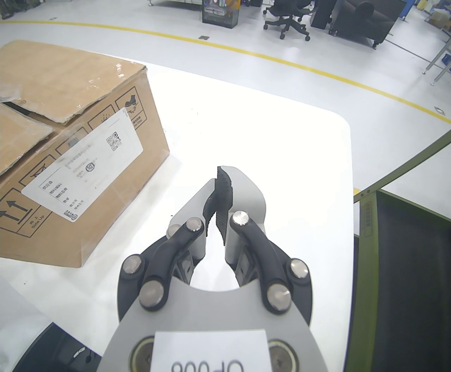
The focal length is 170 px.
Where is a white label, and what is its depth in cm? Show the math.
Pixel: (82, 162)
Edges: (46, 207), (134, 130)
Size in pixels = √((134 - 46)² + (207 - 130)²) = 117 px
Real size ≈ 12.7 cm
Distance = focal length · real size / size in pixels = 170 · 12.7 / 117 = 18.5 cm
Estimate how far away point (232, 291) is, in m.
0.059
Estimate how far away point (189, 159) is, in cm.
33.0
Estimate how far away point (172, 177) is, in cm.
31.0
